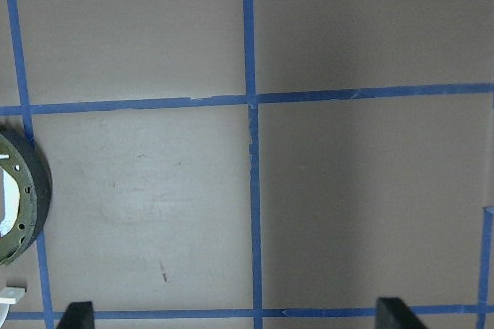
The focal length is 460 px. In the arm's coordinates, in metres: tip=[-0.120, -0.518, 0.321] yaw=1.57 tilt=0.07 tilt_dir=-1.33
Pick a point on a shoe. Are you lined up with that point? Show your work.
Shoe: at (25, 203)
Going straight down, the gripper lands at: (230, 158)
Offset right in the image ≈ -0.217 m
Offset up in the image ≈ -0.044 m
Image right, in the arm's axes = (cos(yaw), sin(yaw)) = (cos(1.57), sin(1.57)) = (0.001, 1.000)
Image up, in the arm's axes = (-sin(yaw), cos(yaw)) = (-1.000, 0.001)
Move = offset right × image right + offset up × image up = -0.217 × (0.001, 1.000) + (-0.044) × (-1.000, 0.001) = (0.044, -0.217) m
New position = tip + move = (-0.120, -0.518) + (0.044, -0.217) = (-0.076, -0.735) m
Length of the move = √(0.044² + (-0.217)²) = 0.221 m
Lined up (within 0.02 m)? 0.221 ≥ 0.02, so no
